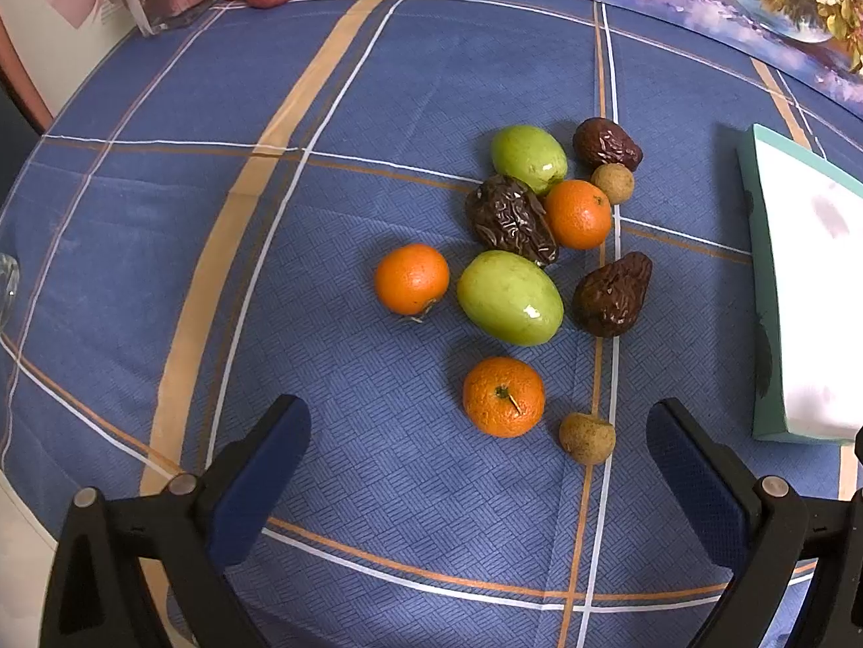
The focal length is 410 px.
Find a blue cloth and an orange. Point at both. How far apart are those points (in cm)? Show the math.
Blue cloth: at (421, 543), depth ≈ 15.6 cm
Orange: at (502, 388), depth ≈ 16.4 cm
Offset across the image ≈ 8.4 cm
Depth offset = 16.4 - 15.6 = 0.8 cm
Total distance = sqrt(offset across the image^2 + depth offset^2) = sqrt(8.4^2 + 0.8^2) = 8.4 cm
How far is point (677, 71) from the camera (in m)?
0.304
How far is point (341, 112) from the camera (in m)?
0.259
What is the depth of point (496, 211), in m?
0.199
